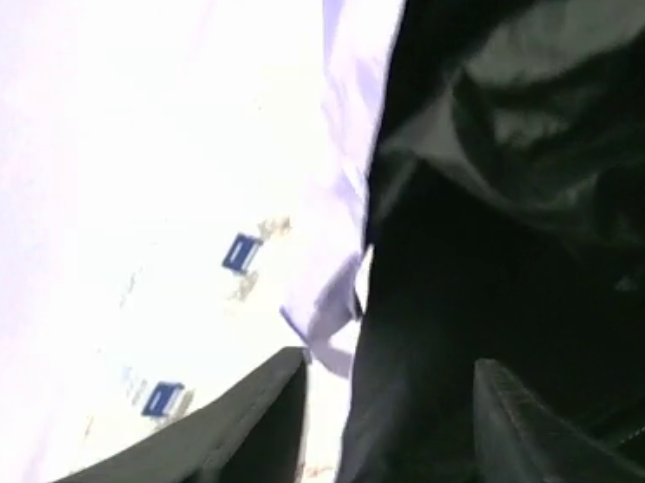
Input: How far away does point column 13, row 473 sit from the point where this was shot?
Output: From the look of it, point column 13, row 473 is 23.1 inches from the camera.
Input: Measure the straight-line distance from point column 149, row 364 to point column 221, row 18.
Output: A string stretched from point column 149, row 364 to point column 221, row 18 would measure 11.7 inches.
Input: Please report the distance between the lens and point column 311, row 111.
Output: The photo places point column 311, row 111 at a depth of 20.2 inches.
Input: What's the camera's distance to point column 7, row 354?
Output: Looking through the camera, point column 7, row 354 is about 22.1 inches away.
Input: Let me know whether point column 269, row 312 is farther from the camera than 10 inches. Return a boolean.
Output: true
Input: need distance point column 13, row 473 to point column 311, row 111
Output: The segment joining point column 13, row 473 and point column 311, row 111 has a length of 15.3 inches.
